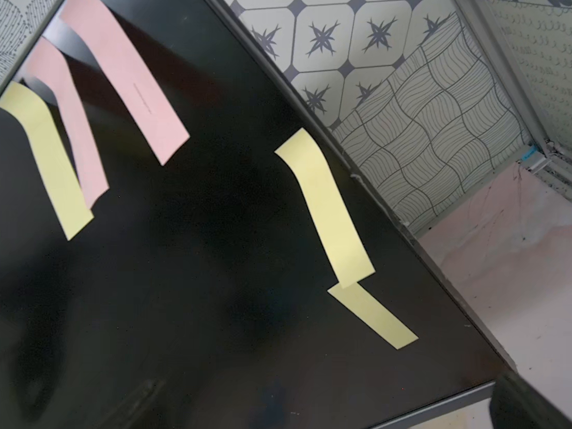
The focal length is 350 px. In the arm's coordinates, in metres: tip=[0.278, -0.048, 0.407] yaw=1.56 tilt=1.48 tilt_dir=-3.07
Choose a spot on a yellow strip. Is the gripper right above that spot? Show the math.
Yellow strip: at (19, 101)
Going straight down, the gripper lands: below the image
Gap right in the image ≈ -0.089 m
Gap up in the image ≈ 0.109 m
Image right, in the arm's axes = (cos(yaw), sin(yaw)) = (cos(1.56), sin(1.56)) = (0.011, 1.000)
Image up, in the arm's axes = (-sin(yaw), cos(yaw)) = (-1.000, 0.011)
Move = gap right × image right + gap up × image up = -0.089 × (0.011, 1.000) + 0.109 × (-1.000, 0.011) = (-0.110, -0.088) m
Goal = tip + move = (0.278, -0.048) + (-0.110, -0.088) = (0.168, -0.136) m
Distance to move = √((-0.110)² + (-0.088)²) = 0.141 m
Lined up (within 0.02 m)? 0.141 ≥ 0.02, so no
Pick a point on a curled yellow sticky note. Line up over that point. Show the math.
Curled yellow sticky note: at (302, 154)
Going straight down, the gripper lands: below the image
Gap right in the image ≈ -0.001 m
Gap up in the image ≈ 0.105 m
Image right, in the arm's axes = (cos(yaw), sin(yaw)) = (cos(1.56), sin(1.56)) = (0.011, 1.000)
Image up, in the arm's axes = (-sin(yaw), cos(yaw)) = (-1.000, 0.011)
Move = gap right × image right + gap up × image up = -0.001 × (0.011, 1.000) + 0.105 × (-1.000, 0.011) = (-0.105, 0.000) m
Goal = tip + move = (0.278, -0.048) + (-0.105, 0.000) = (0.173, -0.048) m
Distance to move = √((-0.105)² + 0.000²) = 0.105 m
Lined up before moving (within 0.02 m)? 0.105 ≥ 0.02, so no
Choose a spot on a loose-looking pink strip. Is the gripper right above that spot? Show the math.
Loose-looking pink strip: at (92, 21)
Going straight down, the gripper lands: below the image
Gap right in the image ≈ -0.031 m
Gap up in the image ≈ 0.109 m
Image right, in the arm's axes = (cos(yaw), sin(yaw)) = (cos(1.56), sin(1.56)) = (0.011, 1.000)
Image up, in the arm's axes = (-sin(yaw), cos(yaw)) = (-1.000, 0.011)
Move = gap right × image right + gap up × image up = -0.031 × (0.011, 1.000) + 0.109 × (-1.000, 0.011) = (-0.109, -0.030) m
Goal = tip + move = (0.278, -0.048) + (-0.109, -0.030) = (0.169, -0.078) m
Distance to move = √((-0.109)² + (-0.030)²) = 0.113 m
Lined up (within 0.02 m)? 0.113 ≥ 0.02, so no
